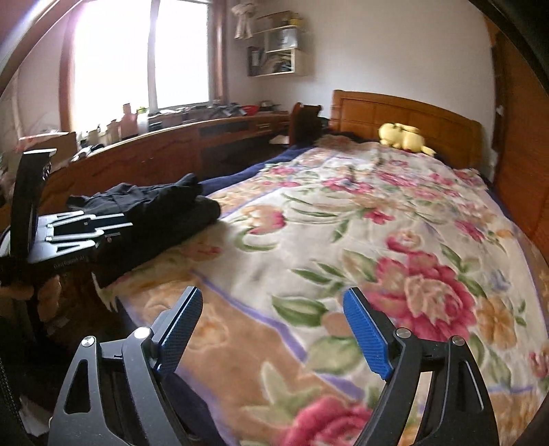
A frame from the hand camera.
Q: The dark garment seen at (154,209) and the wooden cabinets seen at (143,162): distance?
A: About 776 millimetres.
Q: What's the camera's distance to the bed seen at (405,113)?
A: About 1247 millimetres.
Q: Which of these is closer to the viewer: the point at (403,131) or the dark garment seen at (154,209)?
A: The dark garment seen at (154,209).
Q: Tell me the distance from the viewpoint to the wooden cabinets seen at (143,162).
A: About 955 millimetres.
Q: Tell me if the point at (327,301) is nearer to the camera than 100 millimetres. Return a boolean.
A: False
Q: Report the point-to-point distance between the bed seen at (405,113) and the point at (403,131).
A: About 272 millimetres.
Q: What's the range from the camera to the point at (244,121)?
A: About 1536 millimetres.
